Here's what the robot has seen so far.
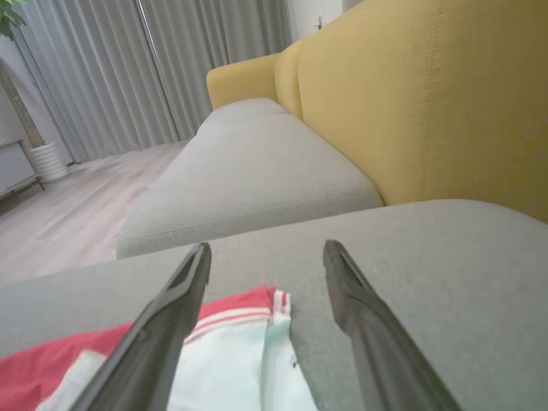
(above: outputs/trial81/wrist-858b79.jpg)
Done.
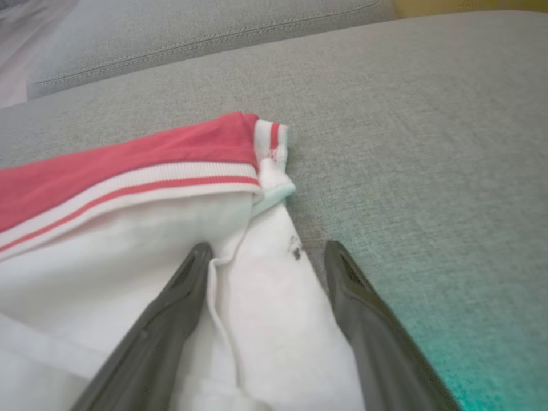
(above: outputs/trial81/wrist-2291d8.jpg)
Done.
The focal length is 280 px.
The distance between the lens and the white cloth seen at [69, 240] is 0.09 metres.
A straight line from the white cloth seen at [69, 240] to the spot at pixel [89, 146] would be 0.08 metres long.
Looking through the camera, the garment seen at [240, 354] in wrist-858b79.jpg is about 0.18 metres away.
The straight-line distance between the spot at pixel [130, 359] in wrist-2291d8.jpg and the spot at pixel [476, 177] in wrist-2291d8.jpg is 0.13 metres.
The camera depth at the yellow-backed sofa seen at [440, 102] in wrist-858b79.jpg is 0.43 metres.
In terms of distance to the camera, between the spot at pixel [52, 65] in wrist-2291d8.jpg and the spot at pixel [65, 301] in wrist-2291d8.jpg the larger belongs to the spot at pixel [52, 65] in wrist-2291d8.jpg.
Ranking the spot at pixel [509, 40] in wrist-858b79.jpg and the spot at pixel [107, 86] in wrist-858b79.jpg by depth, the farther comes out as the spot at pixel [107, 86] in wrist-858b79.jpg.
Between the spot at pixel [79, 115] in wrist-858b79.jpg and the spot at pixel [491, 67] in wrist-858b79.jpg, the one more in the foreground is the spot at pixel [491, 67] in wrist-858b79.jpg.
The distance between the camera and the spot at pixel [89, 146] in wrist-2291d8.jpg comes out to 0.15 metres.
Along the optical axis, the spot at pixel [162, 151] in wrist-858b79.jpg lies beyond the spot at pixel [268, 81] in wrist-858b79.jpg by 0.54 metres.
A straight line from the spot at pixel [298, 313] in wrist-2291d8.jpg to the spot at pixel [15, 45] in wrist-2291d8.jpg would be 2.51 metres long.
